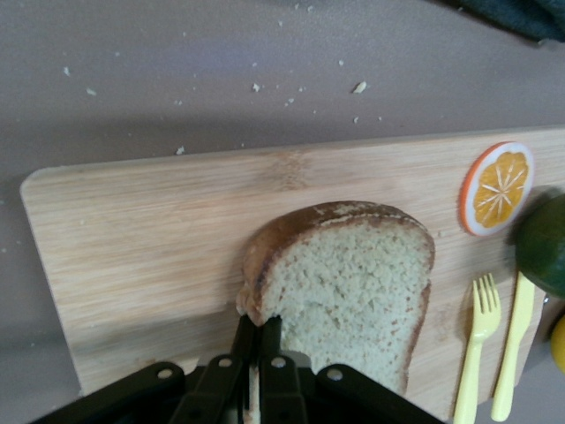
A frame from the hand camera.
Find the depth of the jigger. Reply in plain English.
No jigger in view, so I can't say.
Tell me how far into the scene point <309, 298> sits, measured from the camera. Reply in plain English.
From where the picture was taken, point <309, 298> is about 5.9 inches away.
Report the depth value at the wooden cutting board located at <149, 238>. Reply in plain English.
The camera's distance to the wooden cutting board located at <149, 238> comes out to 5.3 inches.
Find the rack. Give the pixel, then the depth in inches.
I don't see the rack anywhere in the frame.
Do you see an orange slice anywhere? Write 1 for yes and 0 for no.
1
